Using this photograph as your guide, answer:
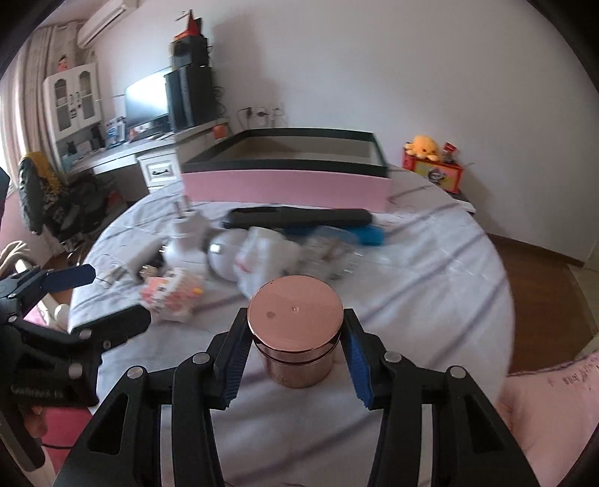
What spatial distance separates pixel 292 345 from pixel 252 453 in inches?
2.73

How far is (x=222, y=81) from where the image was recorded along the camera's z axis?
42.90 inches

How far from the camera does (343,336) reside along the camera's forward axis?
0.326 ft

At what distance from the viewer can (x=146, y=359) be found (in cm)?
12.7

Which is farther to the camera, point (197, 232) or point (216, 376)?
point (197, 232)

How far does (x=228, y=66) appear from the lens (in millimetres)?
1017

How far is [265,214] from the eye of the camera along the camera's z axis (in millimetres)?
212

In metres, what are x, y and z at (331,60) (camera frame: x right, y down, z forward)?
(0.200, -1.076, 0.911)

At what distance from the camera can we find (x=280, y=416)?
0.341 feet

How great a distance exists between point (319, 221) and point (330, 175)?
0.250 ft

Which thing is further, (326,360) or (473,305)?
(473,305)

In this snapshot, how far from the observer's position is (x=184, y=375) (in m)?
0.062

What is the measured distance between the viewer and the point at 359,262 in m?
0.197

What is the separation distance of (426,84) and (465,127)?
35.1cm

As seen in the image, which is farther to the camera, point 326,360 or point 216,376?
point 326,360

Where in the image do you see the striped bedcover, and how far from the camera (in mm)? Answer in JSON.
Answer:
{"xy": [431, 300], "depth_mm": 157}

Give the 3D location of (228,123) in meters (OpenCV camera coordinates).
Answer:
(-0.430, -0.861, 1.276)

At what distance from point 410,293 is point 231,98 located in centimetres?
150.9
